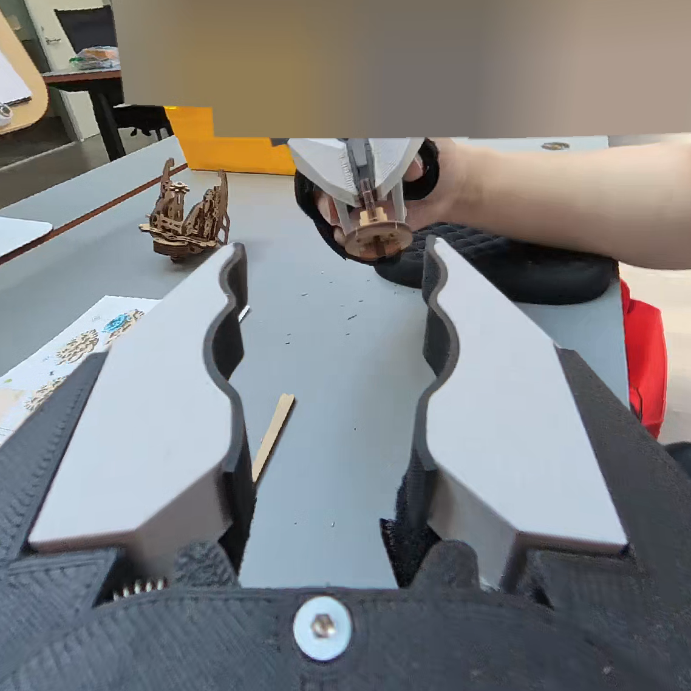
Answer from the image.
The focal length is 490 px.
- What's the camera depth reading for the half-built wooden model at pixel [195, 220]?
A. 26.5 centimeters
B. 44.1 centimeters
C. 73.4 centimeters
- B
- Give me the range from the camera to the wooden stand at pixel [27, 72].
A. 50.6 centimeters
B. 25.0 centimeters
- A
- Which sits closer to the camera, point [384, 237] or point [226, 422], in this frame?
A. point [226, 422]
B. point [384, 237]
- A
